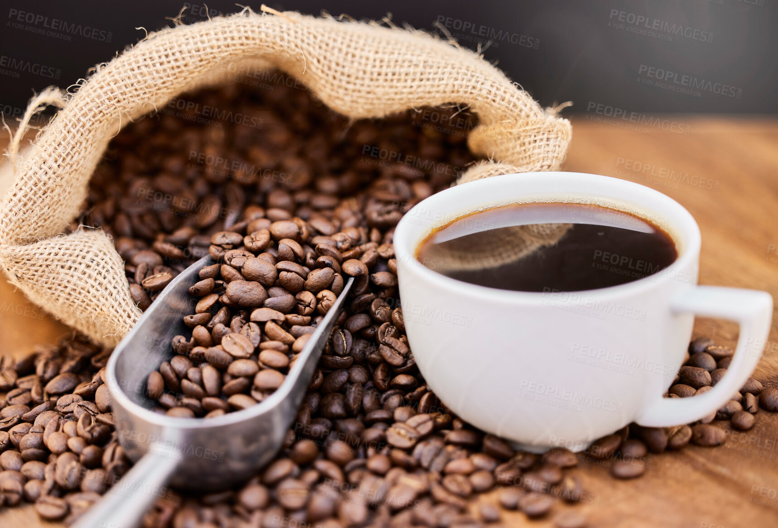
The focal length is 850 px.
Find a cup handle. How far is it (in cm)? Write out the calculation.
Location: (742, 359)
Edge pixels: (675, 424), (750, 290)
Span in pixels = sqrt((750 - 675)^2 + (424 - 290)^2) = 154 px
Real span: about 4.3 cm
Depth = focal length * real span / span in pixels = 850 * 4.3 / 154 = 23.7 cm
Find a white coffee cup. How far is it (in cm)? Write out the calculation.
Location: (572, 331)
Edge pixels: (403, 306), (758, 346)
Span in pixels = sqrt((758 - 403)^2 + (346 - 306)^2) = 357 px
Real span: about 10.2 cm
Depth = focal length * real span / span in pixels = 850 * 10.2 / 357 = 24.3 cm
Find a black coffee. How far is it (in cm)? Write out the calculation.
Location: (547, 247)
Edge pixels: (418, 247), (673, 247)
Span in pixels = 673 - 418 = 255 px
Real span: about 8.6 cm
Depth = focal length * real span / span in pixels = 850 * 8.6 / 255 = 28.7 cm
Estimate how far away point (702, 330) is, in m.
0.338
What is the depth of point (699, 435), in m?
0.276
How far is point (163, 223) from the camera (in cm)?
36.2
